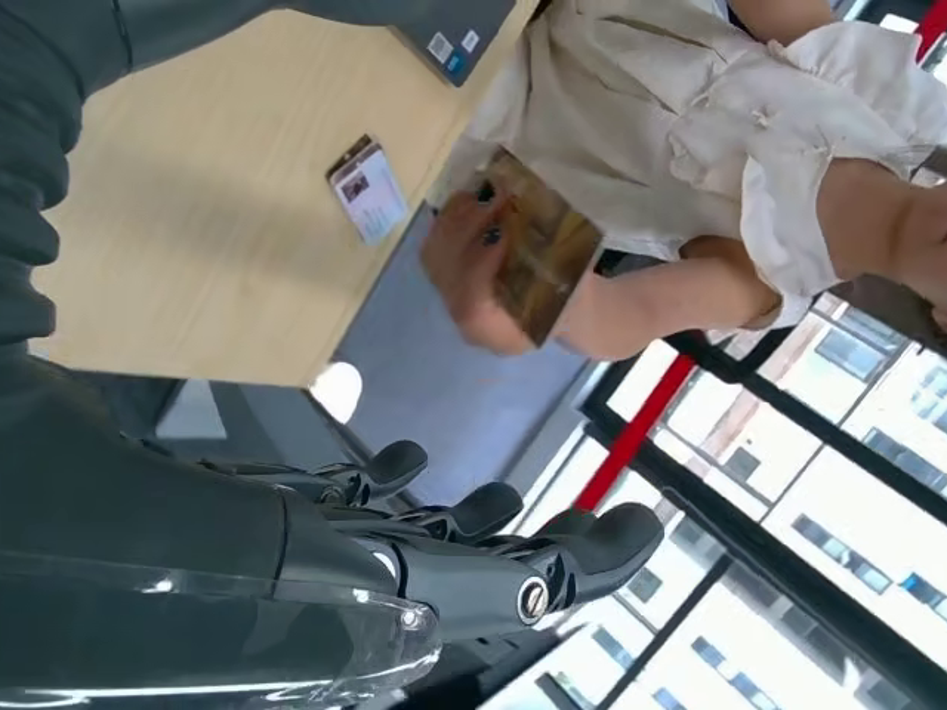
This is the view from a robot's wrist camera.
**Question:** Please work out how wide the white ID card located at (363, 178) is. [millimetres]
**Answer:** Roughly 53 mm.

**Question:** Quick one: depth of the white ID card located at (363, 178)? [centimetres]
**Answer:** 55.0 cm, roughly.

